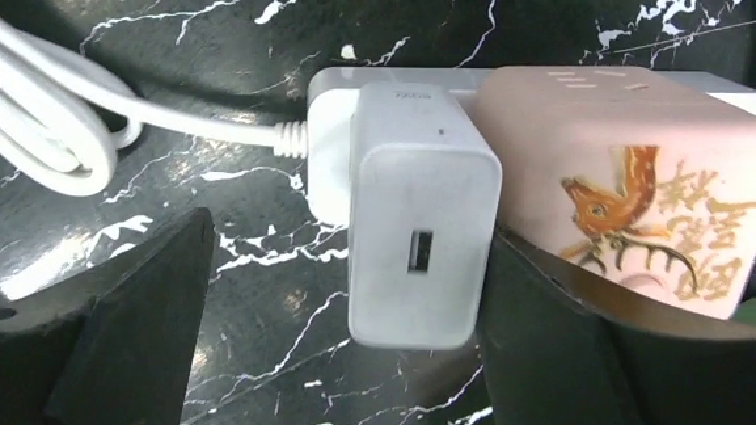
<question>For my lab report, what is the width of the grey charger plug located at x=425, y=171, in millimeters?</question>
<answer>About 31 mm.</answer>
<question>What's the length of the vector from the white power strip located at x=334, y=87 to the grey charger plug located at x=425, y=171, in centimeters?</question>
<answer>~6.3 cm</answer>
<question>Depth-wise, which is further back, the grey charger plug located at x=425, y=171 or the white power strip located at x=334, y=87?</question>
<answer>The white power strip, I'd say.</answer>
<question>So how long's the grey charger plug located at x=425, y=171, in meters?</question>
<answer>Around 0.071 m, longest side.</answer>
